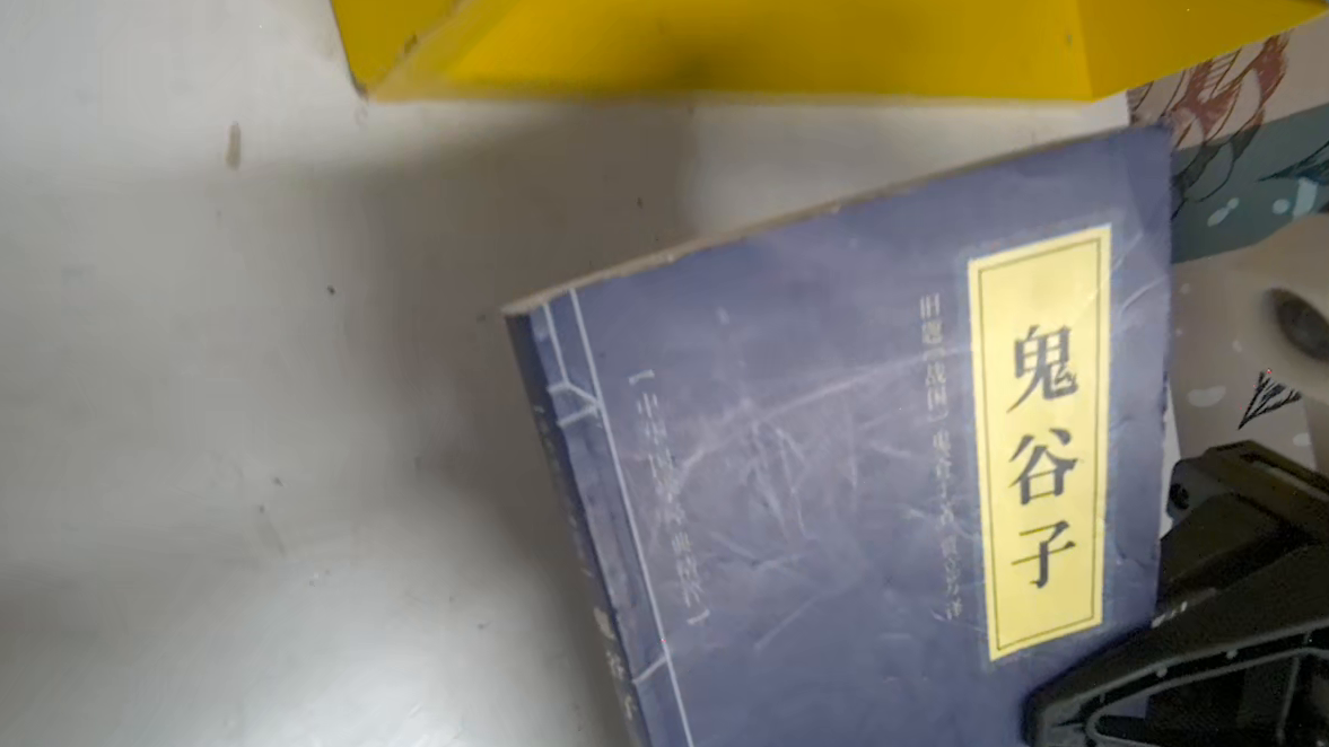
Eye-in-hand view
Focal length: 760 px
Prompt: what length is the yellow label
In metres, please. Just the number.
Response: 0.088

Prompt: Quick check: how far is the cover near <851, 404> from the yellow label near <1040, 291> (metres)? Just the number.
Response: 0.043

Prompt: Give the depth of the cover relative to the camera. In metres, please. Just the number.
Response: 0.151

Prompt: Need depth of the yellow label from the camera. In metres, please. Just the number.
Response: 0.152

